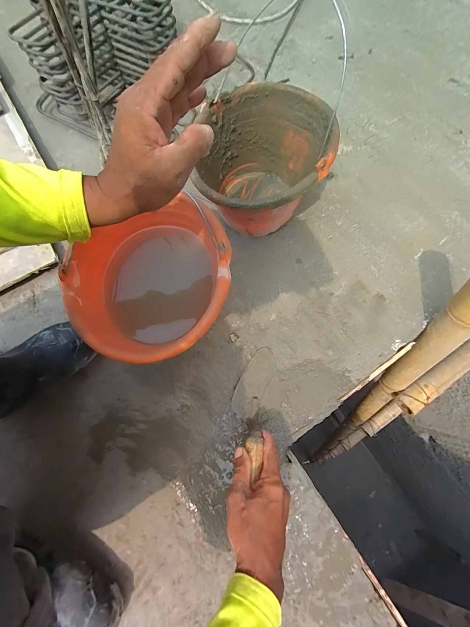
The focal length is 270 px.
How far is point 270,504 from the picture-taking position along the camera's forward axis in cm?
30.2

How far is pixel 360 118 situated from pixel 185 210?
0.54 metres

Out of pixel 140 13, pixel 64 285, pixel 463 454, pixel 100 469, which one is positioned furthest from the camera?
pixel 463 454

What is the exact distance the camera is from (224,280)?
34.7cm

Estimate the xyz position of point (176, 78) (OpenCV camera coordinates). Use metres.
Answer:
(-0.043, -0.172, 0.195)

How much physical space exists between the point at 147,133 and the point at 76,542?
552mm

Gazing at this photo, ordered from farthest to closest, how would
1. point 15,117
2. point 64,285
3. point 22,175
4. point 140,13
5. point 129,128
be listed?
point 15,117 → point 140,13 → point 64,285 → point 22,175 → point 129,128

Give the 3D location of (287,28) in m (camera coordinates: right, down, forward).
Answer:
(0.140, -0.766, 0.716)

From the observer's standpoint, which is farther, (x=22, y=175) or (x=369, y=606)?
(x=369, y=606)

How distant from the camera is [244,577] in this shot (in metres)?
0.26

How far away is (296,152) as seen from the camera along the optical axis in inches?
20.67

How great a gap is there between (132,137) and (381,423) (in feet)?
4.13

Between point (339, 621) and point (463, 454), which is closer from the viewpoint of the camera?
point (339, 621)

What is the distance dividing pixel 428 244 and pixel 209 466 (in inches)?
23.46

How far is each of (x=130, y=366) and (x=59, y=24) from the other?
456mm

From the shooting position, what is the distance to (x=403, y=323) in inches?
19.29

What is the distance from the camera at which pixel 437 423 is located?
2012mm

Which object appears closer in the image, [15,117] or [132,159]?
[132,159]

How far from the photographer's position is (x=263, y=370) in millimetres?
465

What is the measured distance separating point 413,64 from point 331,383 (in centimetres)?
84.5

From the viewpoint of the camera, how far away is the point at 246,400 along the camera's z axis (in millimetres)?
443

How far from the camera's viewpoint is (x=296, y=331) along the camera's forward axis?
0.49 m

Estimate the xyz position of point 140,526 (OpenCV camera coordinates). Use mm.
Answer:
(-146, 331, 412)
